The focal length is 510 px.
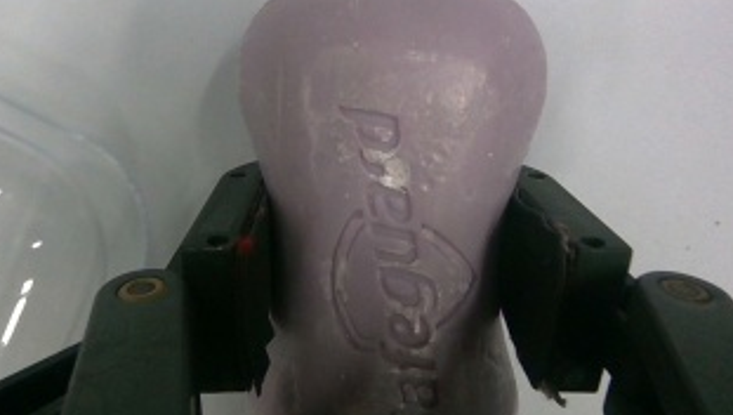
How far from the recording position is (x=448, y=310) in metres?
0.07

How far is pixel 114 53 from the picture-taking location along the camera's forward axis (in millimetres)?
104

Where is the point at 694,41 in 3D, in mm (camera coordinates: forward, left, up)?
(110, -69, 35)

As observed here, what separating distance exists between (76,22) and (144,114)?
2.4 cm

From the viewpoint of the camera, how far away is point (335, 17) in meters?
0.07

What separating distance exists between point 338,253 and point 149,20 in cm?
7.1

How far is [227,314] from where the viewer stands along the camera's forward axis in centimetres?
7.0

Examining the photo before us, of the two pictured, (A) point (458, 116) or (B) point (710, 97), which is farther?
(B) point (710, 97)

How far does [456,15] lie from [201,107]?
0.06 m

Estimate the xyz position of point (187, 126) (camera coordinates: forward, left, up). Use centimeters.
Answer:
(10.8, 3.9, 1.8)

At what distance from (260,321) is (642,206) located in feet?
0.29

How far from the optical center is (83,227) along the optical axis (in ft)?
0.36

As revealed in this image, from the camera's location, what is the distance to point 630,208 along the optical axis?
116mm

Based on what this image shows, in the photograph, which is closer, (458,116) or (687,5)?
(458,116)

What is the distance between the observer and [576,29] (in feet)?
0.36

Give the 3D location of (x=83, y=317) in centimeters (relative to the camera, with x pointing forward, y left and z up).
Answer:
(11.4, 6.5, -2.5)

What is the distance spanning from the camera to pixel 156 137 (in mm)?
108

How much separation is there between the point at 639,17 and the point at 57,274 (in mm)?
139

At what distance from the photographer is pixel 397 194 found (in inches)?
2.67

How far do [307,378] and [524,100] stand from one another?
0.05 metres

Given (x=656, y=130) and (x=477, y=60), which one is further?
(x=656, y=130)
